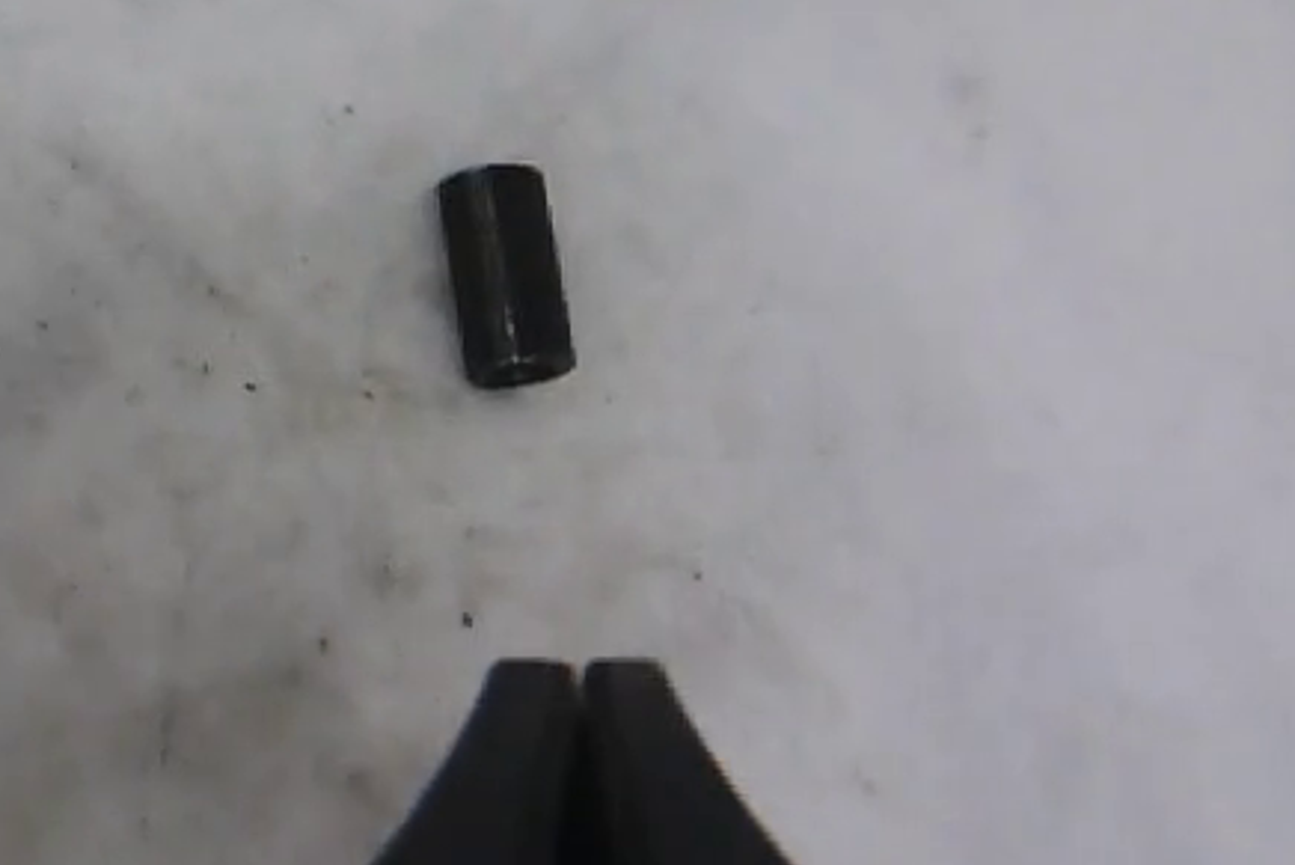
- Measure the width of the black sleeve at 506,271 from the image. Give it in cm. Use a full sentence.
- The black sleeve at 506,271 has a width of 1.8 cm.
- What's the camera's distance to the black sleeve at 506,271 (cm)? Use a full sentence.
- The black sleeve at 506,271 appears at a camera distance of 22.2 cm.
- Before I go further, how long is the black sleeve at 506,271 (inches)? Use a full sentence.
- The estimate for the length of the black sleeve at 506,271 is 1.4 in.
